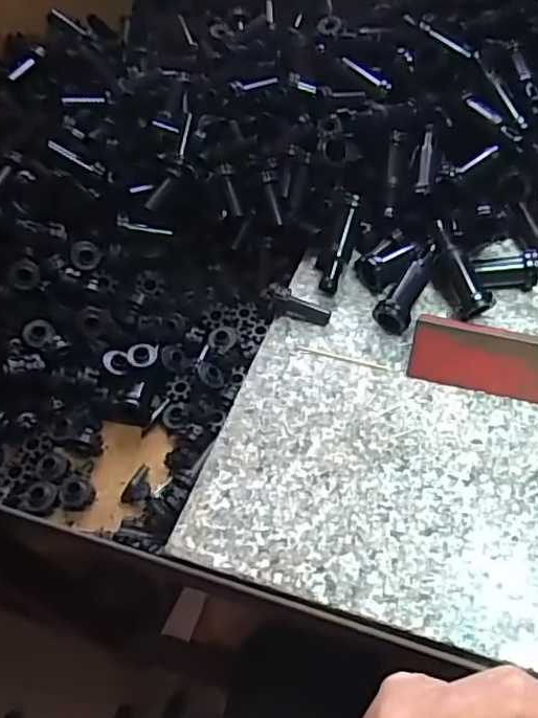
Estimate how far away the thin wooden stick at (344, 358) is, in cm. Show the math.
Edges: (299, 348), (389, 369)
True size ≈ 5.8 cm
Size in the image = √((389 − 299)² + (369 − 348)²) = 92 px
Focal length ≈ 640 px
Distance from the camera = focal length × true size ÷ size in the image = 640 × 5.8 ÷ 92 = 40.3 cm
